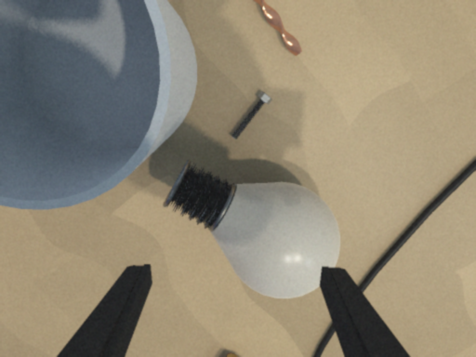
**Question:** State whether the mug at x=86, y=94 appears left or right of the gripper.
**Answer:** left

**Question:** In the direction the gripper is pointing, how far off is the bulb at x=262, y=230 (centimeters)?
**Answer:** 3.8 cm

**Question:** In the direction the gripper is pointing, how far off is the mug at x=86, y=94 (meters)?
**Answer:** 0.084 m

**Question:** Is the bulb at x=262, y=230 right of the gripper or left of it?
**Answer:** right

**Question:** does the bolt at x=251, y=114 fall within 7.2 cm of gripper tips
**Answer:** no

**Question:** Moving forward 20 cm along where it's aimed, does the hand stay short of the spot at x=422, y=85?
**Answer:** no

